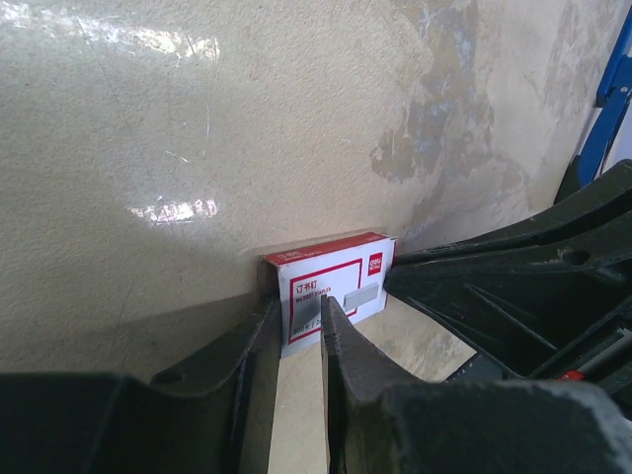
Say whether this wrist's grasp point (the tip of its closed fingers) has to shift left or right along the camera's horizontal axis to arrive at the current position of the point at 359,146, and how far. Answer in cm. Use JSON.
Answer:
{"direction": "right", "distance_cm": 2.4}

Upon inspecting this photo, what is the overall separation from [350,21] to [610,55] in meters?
0.425

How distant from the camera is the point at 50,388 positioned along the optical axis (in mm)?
32

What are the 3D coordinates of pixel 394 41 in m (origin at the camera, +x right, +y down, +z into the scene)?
(0.031, -0.084, 0.162)

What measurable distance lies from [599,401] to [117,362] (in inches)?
4.69

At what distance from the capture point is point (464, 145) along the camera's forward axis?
0.757ft

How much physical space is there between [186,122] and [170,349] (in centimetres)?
7.1

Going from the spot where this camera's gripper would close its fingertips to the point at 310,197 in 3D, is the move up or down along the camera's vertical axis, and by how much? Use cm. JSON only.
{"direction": "up", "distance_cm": 4.1}

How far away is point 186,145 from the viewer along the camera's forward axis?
0.111 m

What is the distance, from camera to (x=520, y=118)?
283 millimetres

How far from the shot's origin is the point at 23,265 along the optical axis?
0.090 metres

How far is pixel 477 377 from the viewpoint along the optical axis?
14.18 inches

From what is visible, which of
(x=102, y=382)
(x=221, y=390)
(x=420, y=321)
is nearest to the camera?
(x=102, y=382)

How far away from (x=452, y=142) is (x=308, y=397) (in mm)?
159

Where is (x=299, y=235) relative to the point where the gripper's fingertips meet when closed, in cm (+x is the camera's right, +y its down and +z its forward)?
(-0.1, -2.6, 0.5)

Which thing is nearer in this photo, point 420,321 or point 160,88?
point 160,88

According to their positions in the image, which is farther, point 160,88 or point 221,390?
point 160,88

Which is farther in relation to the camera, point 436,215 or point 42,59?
point 436,215

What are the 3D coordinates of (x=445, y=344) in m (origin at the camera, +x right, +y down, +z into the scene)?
(0.095, 0.080, 0.296)

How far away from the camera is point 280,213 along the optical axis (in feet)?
0.469

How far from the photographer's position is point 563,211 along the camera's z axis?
17.5 cm

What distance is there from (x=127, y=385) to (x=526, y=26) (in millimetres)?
301

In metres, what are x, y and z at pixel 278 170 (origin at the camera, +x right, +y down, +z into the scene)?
(-0.015, -0.025, 0.137)

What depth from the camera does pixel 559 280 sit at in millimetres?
157

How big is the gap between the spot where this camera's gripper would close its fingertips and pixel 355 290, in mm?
31

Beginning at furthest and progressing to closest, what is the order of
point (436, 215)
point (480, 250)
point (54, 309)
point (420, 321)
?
point (420, 321) > point (436, 215) > point (480, 250) > point (54, 309)

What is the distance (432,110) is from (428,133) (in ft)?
0.039
